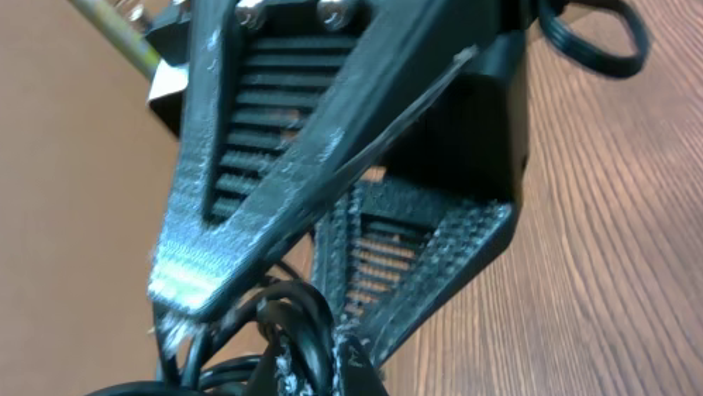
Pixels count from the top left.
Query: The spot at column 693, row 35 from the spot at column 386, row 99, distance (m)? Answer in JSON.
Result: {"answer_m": 0.630}
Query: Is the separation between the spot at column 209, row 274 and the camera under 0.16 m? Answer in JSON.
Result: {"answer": true}
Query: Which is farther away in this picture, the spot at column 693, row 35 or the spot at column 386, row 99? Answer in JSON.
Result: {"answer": "spot at column 693, row 35"}
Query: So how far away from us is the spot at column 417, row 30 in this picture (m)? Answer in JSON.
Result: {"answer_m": 0.072}
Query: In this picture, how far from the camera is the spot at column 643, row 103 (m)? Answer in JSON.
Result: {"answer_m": 0.520}
